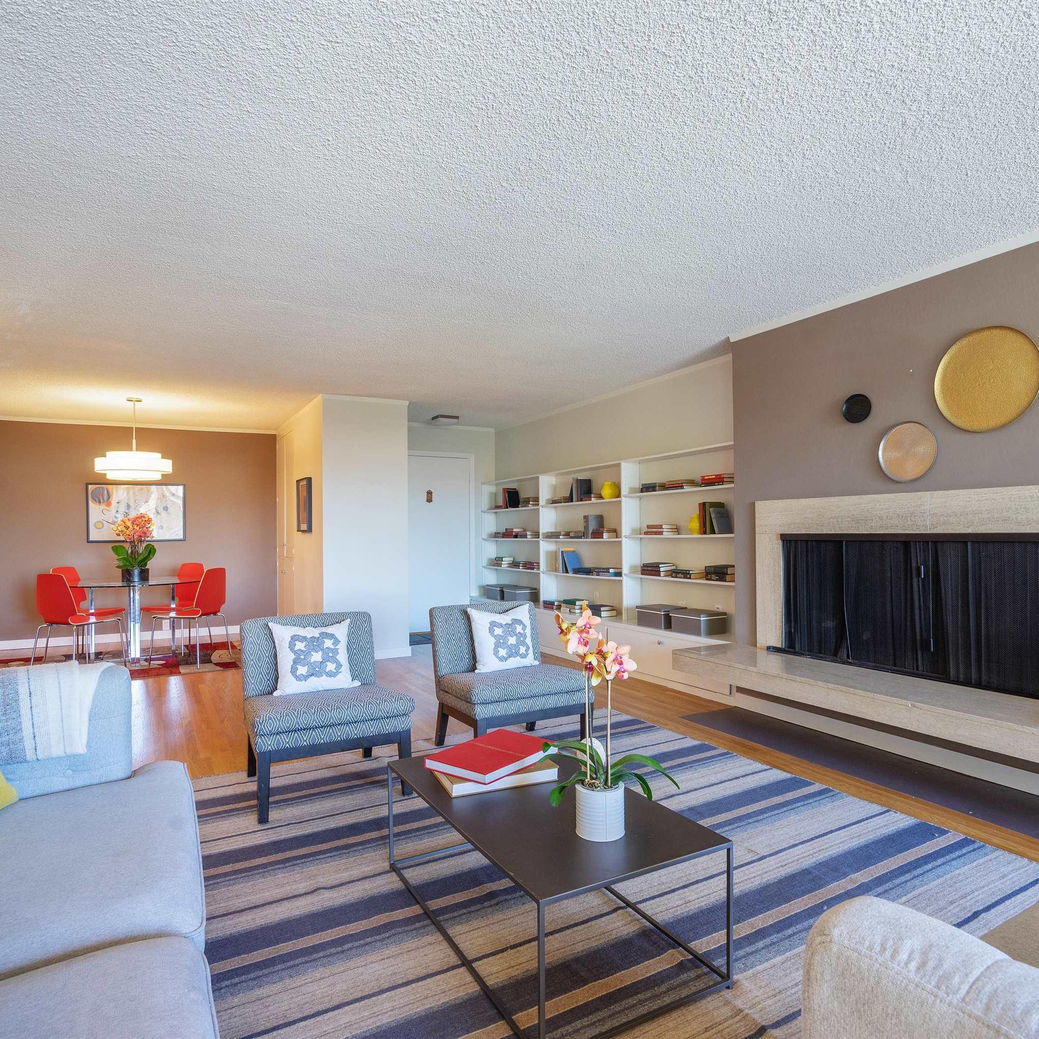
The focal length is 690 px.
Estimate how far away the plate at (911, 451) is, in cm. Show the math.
Edge pixels: (908, 421), (908, 481)
Real size ~ 30.3 cm
Size in pixels = 481 - 421 = 60 px
Distance = focal length * real size / size in pixels = 690 * 30.3 / 60 = 348.4 cm
